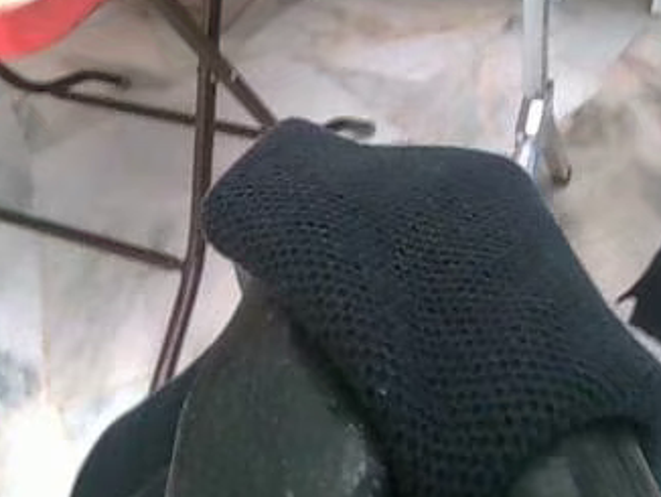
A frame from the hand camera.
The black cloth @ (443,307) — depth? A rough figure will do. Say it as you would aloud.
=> six centimetres
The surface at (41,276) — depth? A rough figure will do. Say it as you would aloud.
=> one hundred fourteen centimetres
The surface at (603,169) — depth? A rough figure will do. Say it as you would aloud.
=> one hundred twenty-three centimetres
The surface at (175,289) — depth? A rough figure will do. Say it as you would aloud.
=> one hundred eleven centimetres
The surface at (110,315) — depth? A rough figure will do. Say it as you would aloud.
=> one hundred nine centimetres
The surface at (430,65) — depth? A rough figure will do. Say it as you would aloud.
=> one hundred forty-two centimetres
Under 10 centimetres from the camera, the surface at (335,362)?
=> yes
